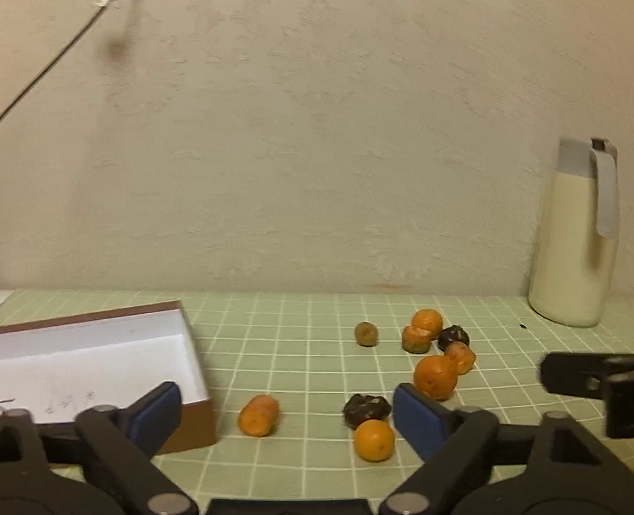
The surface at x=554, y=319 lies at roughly 52.3 cm from the camera.
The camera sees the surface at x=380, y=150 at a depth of 57.9 cm.
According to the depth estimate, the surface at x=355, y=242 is 61.6 cm from the camera.
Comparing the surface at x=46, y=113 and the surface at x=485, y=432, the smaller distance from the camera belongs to the surface at x=485, y=432.
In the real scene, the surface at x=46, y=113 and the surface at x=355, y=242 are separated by 56.0 cm, point to point.
